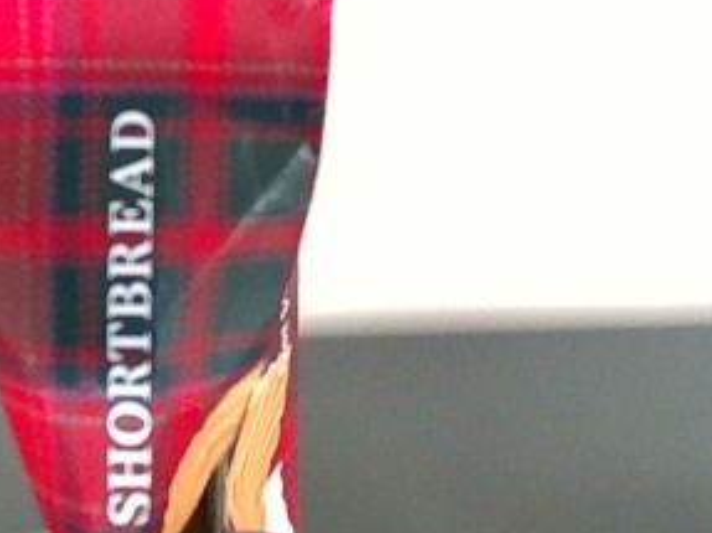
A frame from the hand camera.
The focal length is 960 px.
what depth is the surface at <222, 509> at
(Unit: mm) Around 126 millimetres
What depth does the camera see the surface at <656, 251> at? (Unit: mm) Around 495 millimetres
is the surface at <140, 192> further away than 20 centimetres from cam No
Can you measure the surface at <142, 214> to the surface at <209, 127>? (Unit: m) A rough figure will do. Around 0.01 metres
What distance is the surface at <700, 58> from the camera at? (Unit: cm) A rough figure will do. Around 47 centimetres
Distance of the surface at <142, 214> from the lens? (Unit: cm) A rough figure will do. Around 9 centimetres
